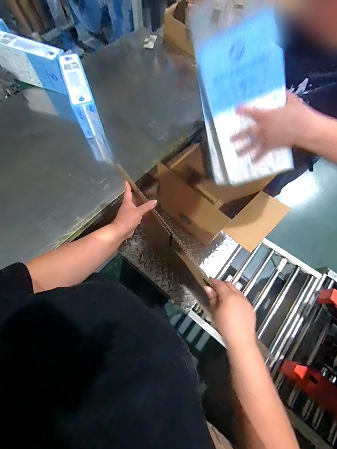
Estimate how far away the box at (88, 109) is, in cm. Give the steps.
Opposite edges: (65, 53), (102, 161)
Real size: about 51.2 cm
Size in pixels = sqrt((102 - 65)^2 + (161 - 53)^2) = 114 px
Focal length: about 200 px
Distance = focal length * real size / size in pixels = 200 * 51.2 / 114 = 89.8 cm
